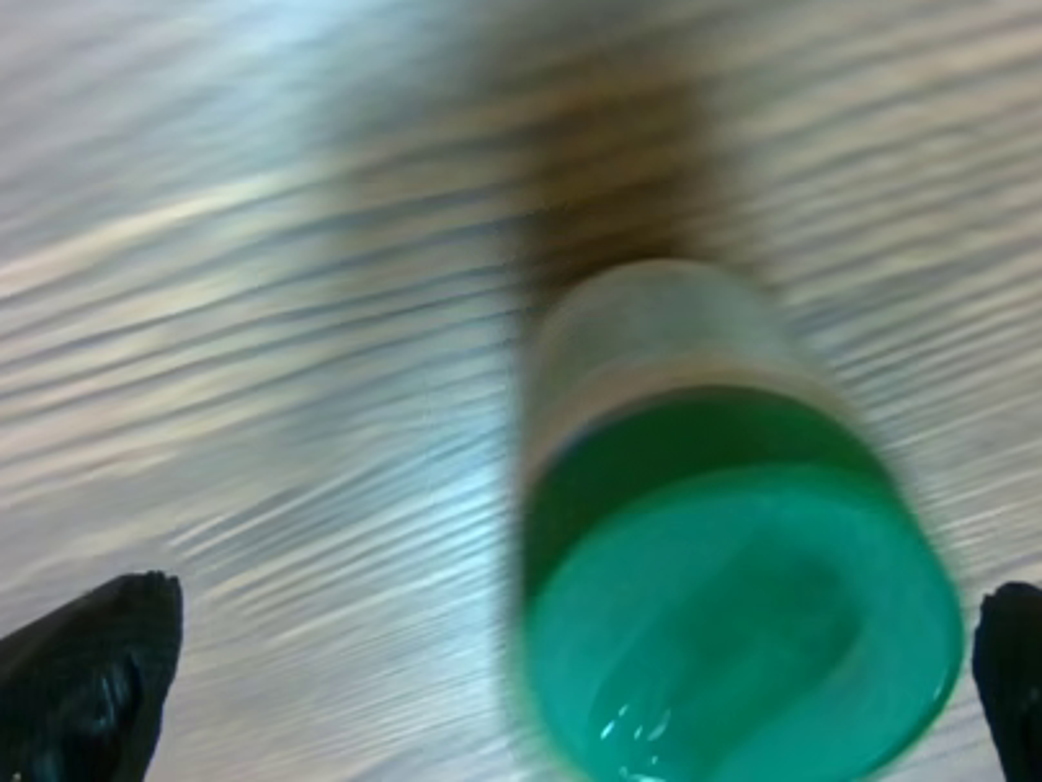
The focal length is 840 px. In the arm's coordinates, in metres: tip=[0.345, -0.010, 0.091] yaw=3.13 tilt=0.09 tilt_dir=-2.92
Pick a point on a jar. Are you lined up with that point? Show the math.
Jar: pixel (731, 576)
Spot straight below the gripper: (573, 564)
Offset right in the picture ≈ 0.019 m
Offset up in the picture ≈ -0.002 m
Picture right, in the arm's axes = (cos(yaw), sin(yaw)) = (cos(3.13), sin(3.13)) = (-1.000, 0.012)
Picture up, in the arm's axes = (-sin(yaw), cos(yaw)) = (-0.012, -1.000)
Move = offset right · picture right + offset up · picture up = 0.019 · (-1.000, 0.012) + (-0.002) · (-0.012, -1.000) = (-0.019, 0.002) m
New position = tip + move = (0.345, -0.010) + (-0.019, 0.002) = (0.326, -0.008) m
Distance to move = √((-0.019)² + 0.002²) = 0.019 m
Lined up (within 0.02 m)? 0.019 < 0.02, so yes
